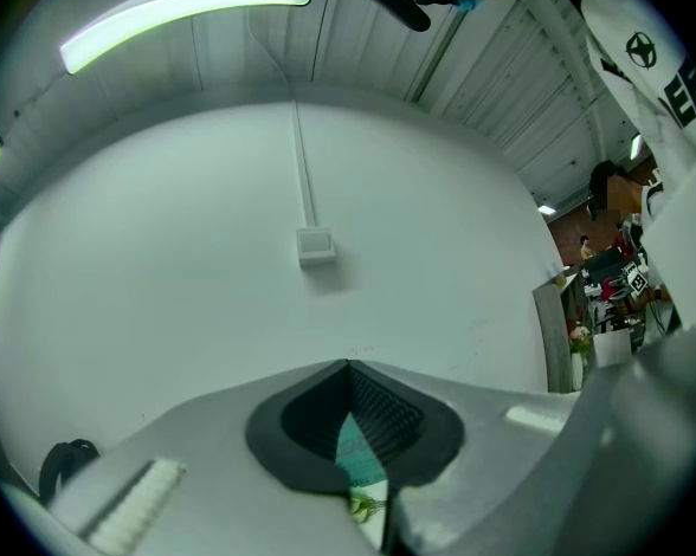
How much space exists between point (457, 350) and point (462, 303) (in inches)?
5.84

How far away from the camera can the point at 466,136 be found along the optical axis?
3.297 ft

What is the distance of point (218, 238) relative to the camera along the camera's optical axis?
38.2 centimetres

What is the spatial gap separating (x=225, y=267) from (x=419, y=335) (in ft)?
1.68

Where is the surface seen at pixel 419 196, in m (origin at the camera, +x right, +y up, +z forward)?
(0.265, 0.298, 0.598)

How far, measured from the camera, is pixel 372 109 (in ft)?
2.45

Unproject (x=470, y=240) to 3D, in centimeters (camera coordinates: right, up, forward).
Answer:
(47.6, 14.2, 60.9)

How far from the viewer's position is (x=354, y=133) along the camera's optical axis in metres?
0.63

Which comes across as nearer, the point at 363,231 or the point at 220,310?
the point at 220,310

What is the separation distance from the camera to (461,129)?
1024mm

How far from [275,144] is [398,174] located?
46.3 centimetres

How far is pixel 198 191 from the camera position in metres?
0.40

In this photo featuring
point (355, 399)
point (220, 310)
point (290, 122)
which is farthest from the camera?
point (290, 122)

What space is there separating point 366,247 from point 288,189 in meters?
0.28

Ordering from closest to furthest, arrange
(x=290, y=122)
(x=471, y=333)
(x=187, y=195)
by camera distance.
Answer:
1. (x=187, y=195)
2. (x=471, y=333)
3. (x=290, y=122)

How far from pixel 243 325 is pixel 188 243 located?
26.0cm

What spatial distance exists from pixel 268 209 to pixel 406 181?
1.647 ft

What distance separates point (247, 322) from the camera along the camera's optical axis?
35.3 centimetres

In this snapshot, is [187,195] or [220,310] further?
[187,195]

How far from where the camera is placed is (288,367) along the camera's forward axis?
349 mm

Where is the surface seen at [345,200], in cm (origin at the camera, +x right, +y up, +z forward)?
(-0.8, 23.2, 50.5)

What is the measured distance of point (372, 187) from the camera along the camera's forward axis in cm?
55.0
